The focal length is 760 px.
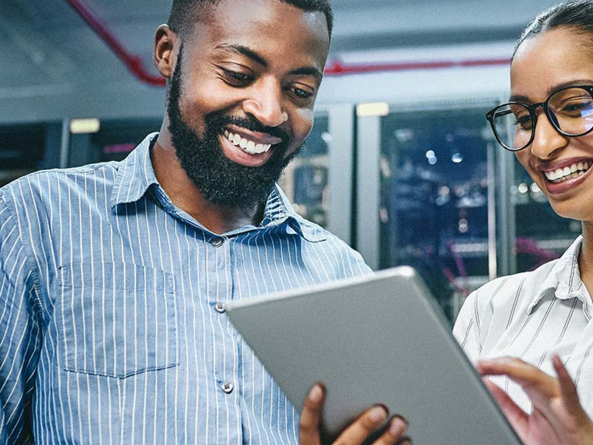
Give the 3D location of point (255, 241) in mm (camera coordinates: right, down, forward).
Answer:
(-69, 32, 1290)

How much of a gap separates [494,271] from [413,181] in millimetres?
550

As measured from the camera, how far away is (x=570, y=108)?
100cm

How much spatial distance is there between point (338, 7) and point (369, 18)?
6.6 inches

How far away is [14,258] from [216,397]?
1.17 ft

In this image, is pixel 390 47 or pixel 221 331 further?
pixel 390 47

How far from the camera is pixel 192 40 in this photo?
4.30 feet

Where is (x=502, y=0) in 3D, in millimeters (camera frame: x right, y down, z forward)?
(878, -944, 3188)

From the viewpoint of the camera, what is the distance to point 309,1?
132 cm

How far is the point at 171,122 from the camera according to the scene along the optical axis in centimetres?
132

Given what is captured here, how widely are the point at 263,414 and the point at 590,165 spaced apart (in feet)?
1.93

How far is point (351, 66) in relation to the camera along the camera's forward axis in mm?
3601

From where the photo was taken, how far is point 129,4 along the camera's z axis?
3287 millimetres

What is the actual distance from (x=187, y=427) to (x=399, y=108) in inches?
90.2

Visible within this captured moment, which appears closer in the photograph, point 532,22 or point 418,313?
point 418,313

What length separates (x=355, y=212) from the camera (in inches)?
122

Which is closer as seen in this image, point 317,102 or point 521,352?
point 521,352

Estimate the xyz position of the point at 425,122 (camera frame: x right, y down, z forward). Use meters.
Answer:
(0.56, -0.43, 3.23)

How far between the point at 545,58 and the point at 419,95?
2.61 metres

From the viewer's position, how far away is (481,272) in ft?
11.0

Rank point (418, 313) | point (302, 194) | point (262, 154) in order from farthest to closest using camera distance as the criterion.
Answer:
1. point (302, 194)
2. point (262, 154)
3. point (418, 313)

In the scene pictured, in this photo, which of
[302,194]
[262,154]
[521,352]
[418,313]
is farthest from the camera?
[302,194]

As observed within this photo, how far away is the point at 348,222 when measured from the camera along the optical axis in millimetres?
3061
